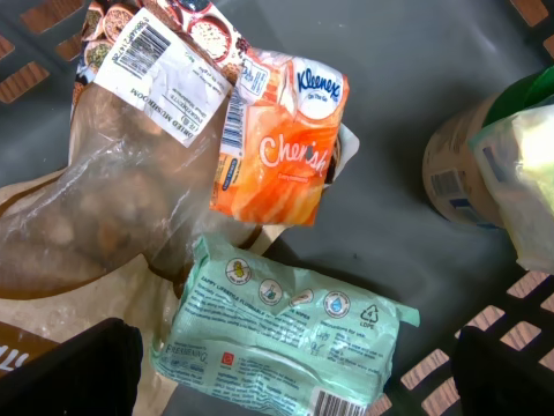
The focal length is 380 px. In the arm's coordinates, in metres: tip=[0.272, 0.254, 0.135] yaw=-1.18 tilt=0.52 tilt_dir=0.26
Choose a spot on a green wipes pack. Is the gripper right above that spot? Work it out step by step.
Green wipes pack: at (281, 346)
Going straight down, the gripper lands at: (277, 288)
Offset right in the image ≈ 0.002 m
Offset up in the image ≈ -0.027 m
Image right, in the arm's axes = (cos(yaw), sin(yaw)) = (cos(-1.18), sin(-1.18)) = (0.381, -0.925)
Image up, in the arm's axes = (-sin(yaw), cos(yaw)) = (0.925, 0.381)
Move = offset right · image right + offset up · image up = 0.002 · (0.381, -0.925) + (-0.027) · (0.925, 0.381) = (-0.024, -0.012) m
Target = tip + move = (0.272, 0.254) + (-0.024, -0.012) = (0.248, 0.242) m
Distance to move = √((-0.024)² + (-0.012)²) = 0.027 m
Lined up (within 0.02 m)? 0.027 ≥ 0.02, so no
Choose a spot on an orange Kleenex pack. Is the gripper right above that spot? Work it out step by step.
Orange Kleenex pack: at (290, 94)
Going straight down, the gripper lands at: (277, 288)
Offset right in the image ≈ 0.003 m
Offset up in the image ≈ 0.085 m
Image right, in the arm's axes = (cos(yaw), sin(yaw)) = (cos(-1.18), sin(-1.18)) = (0.381, -0.925)
Image up, in the arm's axes = (-sin(yaw), cos(yaw)) = (0.925, 0.381)
Move = offset right · image right + offset up · image up = 0.003 · (0.381, -0.925) + 0.085 · (0.925, 0.381) = (0.080, 0.030) m
Target = tip + move = (0.272, 0.254) + (0.080, 0.030) = (0.352, 0.284) m
Distance to move = √(0.080² + 0.030²) = 0.085 m
Lined up (within 0.02 m)? 0.085 ≥ 0.02, so no
